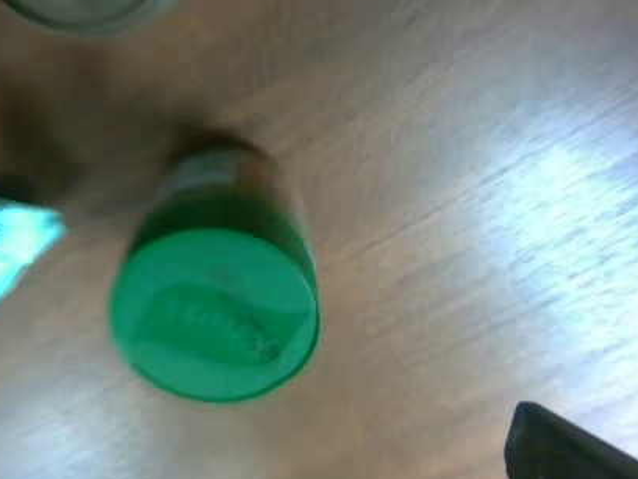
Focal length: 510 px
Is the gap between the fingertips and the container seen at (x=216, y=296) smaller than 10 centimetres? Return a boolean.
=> True
